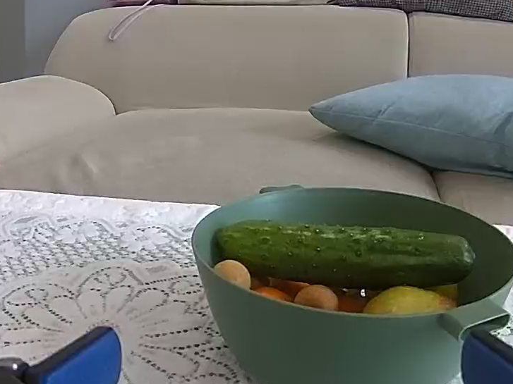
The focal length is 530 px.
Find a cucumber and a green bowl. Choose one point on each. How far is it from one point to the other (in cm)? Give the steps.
Cucumber: at (334, 256), depth ≈ 31.5 cm
Green bowl: at (337, 361), depth ≈ 24.5 cm
Offset in the image plane ≈ 4.4 cm
Depth offset = 31.5 - 24.5 = 7.0 cm
Straight-line distance = √(offset in the image plane² + depth offset²) = √(4.4² + 7.0²) = 8.3 cm
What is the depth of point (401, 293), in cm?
29.0
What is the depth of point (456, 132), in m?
0.743
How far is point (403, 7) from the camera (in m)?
1.291
